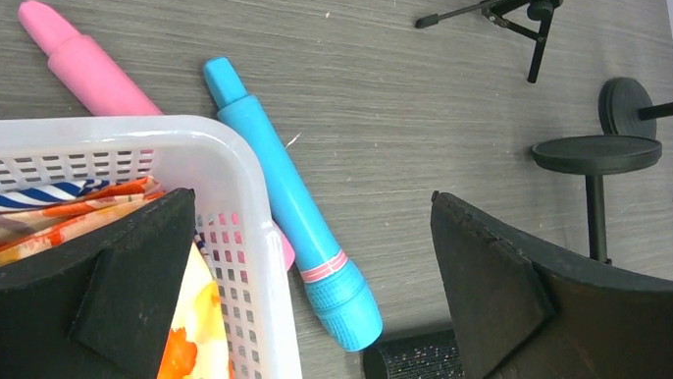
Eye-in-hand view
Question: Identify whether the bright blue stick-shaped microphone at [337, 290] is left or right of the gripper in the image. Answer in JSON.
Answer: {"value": "right"}

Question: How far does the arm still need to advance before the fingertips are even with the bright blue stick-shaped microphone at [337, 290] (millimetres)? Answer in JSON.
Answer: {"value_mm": 31}

